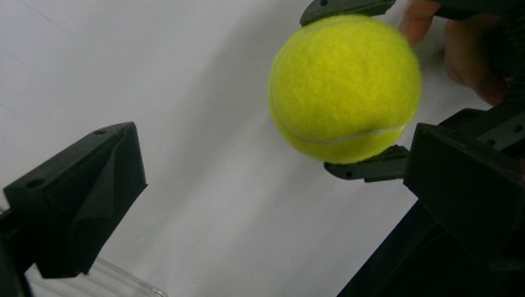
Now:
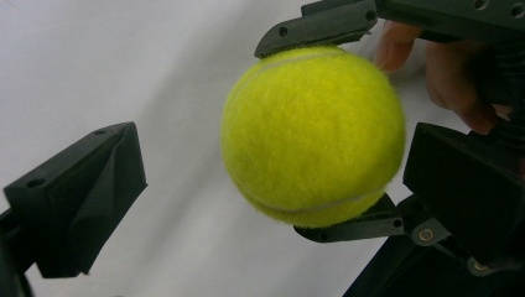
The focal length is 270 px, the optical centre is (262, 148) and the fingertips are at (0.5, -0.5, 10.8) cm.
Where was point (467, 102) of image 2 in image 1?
[480, 75]
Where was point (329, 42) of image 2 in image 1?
[361, 11]
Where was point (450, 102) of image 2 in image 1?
[465, 76]
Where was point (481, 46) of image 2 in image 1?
[495, 20]
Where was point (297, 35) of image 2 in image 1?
[335, 4]
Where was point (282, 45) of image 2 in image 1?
[323, 13]
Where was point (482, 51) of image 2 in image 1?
[496, 26]
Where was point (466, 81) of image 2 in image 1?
[479, 55]
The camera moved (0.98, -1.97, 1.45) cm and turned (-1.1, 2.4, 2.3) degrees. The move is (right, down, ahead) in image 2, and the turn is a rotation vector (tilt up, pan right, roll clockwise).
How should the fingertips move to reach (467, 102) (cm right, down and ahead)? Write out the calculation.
Match in image 1: (480, 75)
Lens distortion: small
Without the rotation = (480, 75) rotated by (1.1, -2.4, -2.3) degrees = (460, 64)
Disparity in y = 64 − 102 = -38 px
Pixels from centre = 64 − 148 = -84 px
Depth = (focal length × move down − pixels from centre × move ahead) ÷ disparity = (270 × (-1.97) − (-84) × 1.45) ÷ (-38) = (-531.9 − (-121.8)) ÷ (-38) = -410.1 ÷ (-38) = 10.8 cm
Right of the camera = (x − centre x) × depth ÷ focal length = (467 − 262) × 10.8 ÷ 270 = 8.2 cm
Down from the camera = (y − centre y) × depth ÷ focal length = (102 − 148) × 10.8 ÷ 270 = -1.8 cm
From the fingertips = (right, down, depth) − fingertips = (8.2, -1.8, 10.8) − (0.5, -0.5, 10.8) = (7.7, -1.3, 0.0) cm
Would closing now pinch that exact spot? no
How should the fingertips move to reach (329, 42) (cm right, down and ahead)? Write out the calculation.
Match in image 1: (361, 11)
Lens distortion: small
Without the rotation = (361, 11) rotated by (1.1, -2.4, -2.3) degrees = (344, 3)
Disparity in y = 3 − 42 = -39 px
Pixels from centre = 3 − 148 = -145 px
Depth = (focal length × move down − pixels from centre × move ahead) ÷ disparity = (270 × (-1.97) − (-145) × 1.45) ÷ (-39) = (-531.9 − (-210.25)) ÷ (-39) = -321.65 ÷ (-39) = 8.2 cm
Right of the camera = (x − centre x) × depth ÷ focal length = (329 − 262) × 8.2 ÷ 270 = 2.0 cm
Down from the camera = (y − centre y) × depth ÷ focal length = (42 − 148) × 8.2 ÷ 270 = -3.2 cm
From the fingertips = (right, down, depth) − fingertips = (2.0, -3.2, 8.2) − (0.5, -0.5, 10.8) = (1.5, -2.7, -2.6) cm
Would closing now pinch that exact spot? no
